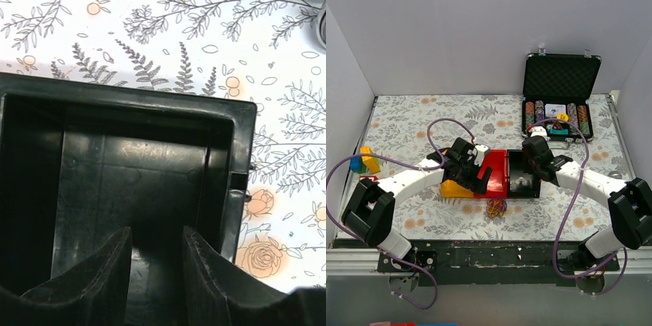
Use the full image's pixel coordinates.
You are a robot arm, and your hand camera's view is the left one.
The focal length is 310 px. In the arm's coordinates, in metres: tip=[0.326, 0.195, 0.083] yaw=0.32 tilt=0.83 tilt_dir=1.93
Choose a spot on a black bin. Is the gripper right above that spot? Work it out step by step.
Black bin: at (103, 167)
Spot straight below the gripper: (161, 217)
Offset right in the image ≈ -0.040 m
Offset up in the image ≈ 0.034 m
Image right, in the arm's axes = (cos(yaw), sin(yaw)) = (cos(0.32), sin(0.32)) = (0.949, 0.315)
Image up, in the arm's axes = (-sin(yaw), cos(yaw)) = (-0.315, 0.949)
Move = offset right × image right + offset up × image up = -0.040 × (0.949, 0.315) + 0.034 × (-0.315, 0.949) = (-0.049, 0.020) m
Target = tip + move = (0.326, 0.195) + (-0.049, 0.020) = (0.277, 0.215) m
Length of the move = √((-0.049)² + 0.020²) = 0.053 m
Lined up (within 0.02 m)? 0.053 ≥ 0.02, so no
